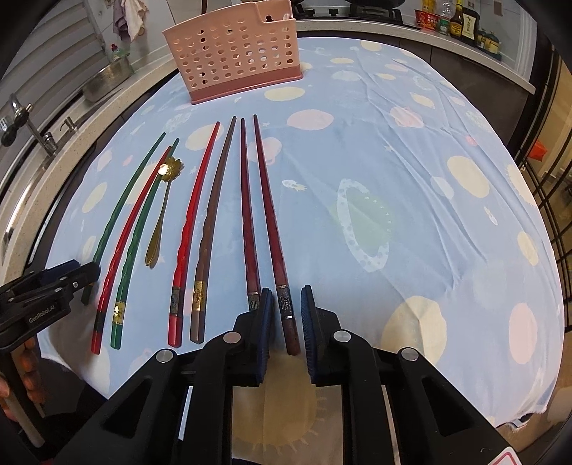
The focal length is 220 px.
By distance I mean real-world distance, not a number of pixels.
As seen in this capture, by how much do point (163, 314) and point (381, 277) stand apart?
14.4 centimetres

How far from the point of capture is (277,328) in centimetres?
11.8

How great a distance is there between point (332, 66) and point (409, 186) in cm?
30.0

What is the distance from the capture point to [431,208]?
13.9 cm

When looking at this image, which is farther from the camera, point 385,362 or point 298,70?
point 298,70

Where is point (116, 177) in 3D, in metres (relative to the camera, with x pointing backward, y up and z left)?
(-0.226, 0.085, 0.232)

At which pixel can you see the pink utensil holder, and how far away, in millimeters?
[235, 53], 223 millimeters

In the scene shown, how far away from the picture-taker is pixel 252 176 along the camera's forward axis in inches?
6.96

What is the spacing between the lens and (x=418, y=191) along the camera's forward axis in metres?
0.147

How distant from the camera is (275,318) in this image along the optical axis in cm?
12.0

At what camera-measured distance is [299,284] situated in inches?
5.06

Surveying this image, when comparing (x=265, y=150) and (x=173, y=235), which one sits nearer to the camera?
(x=173, y=235)

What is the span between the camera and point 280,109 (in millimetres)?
227

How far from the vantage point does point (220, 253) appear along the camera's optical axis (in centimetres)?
14.6

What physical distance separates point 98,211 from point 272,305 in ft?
0.820

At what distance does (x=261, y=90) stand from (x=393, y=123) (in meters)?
0.188

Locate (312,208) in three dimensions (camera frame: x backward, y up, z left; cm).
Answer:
(-15.3, 2.2, -1.8)

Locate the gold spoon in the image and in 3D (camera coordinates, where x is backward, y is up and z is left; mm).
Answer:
(160, 214), at (-175, 23, 114)

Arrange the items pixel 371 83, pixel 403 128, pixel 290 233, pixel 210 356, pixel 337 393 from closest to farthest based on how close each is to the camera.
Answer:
pixel 210 356 < pixel 337 393 < pixel 290 233 < pixel 403 128 < pixel 371 83
